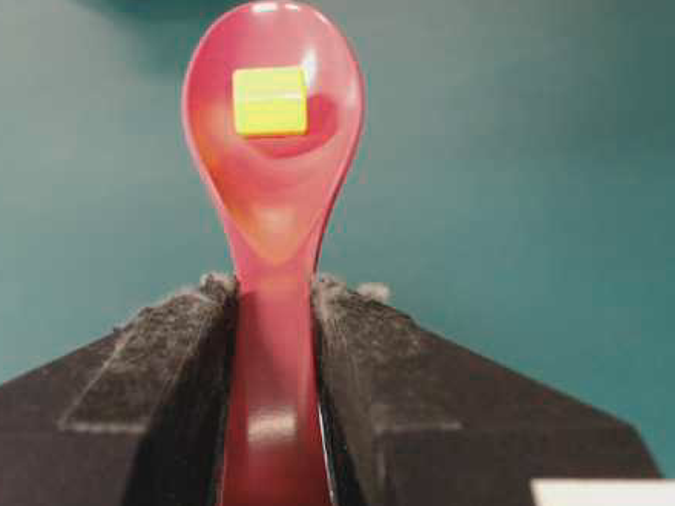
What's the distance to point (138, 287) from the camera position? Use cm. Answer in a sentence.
Point (138, 287) lies at roughly 49 centimeters from the camera.
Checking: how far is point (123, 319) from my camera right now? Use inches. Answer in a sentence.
The distance between the lens and point (123, 319) is 19 inches.
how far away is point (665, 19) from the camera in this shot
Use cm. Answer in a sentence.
The camera sees point (665, 19) at a depth of 62 centimeters.
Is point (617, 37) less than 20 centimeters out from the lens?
No.
